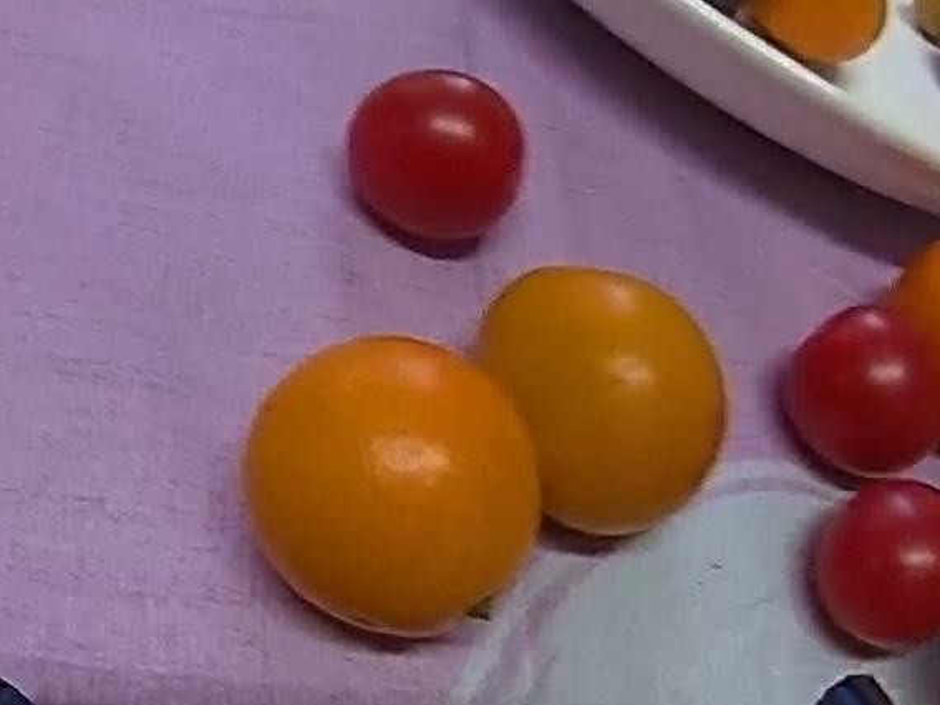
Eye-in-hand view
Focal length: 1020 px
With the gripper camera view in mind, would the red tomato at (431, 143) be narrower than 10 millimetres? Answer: No
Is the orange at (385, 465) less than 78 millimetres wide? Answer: Yes
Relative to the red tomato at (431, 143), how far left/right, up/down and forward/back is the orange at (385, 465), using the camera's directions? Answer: Left by 6 millimetres, down by 51 millimetres, back by 46 millimetres
